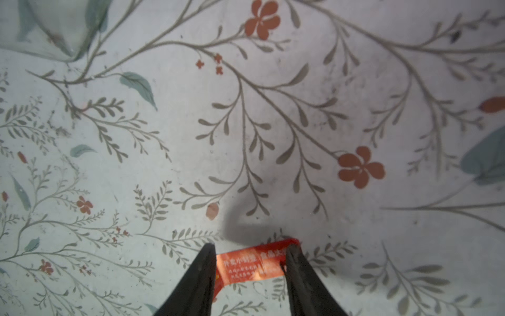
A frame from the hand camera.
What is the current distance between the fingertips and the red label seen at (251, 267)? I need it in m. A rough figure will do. 0.02
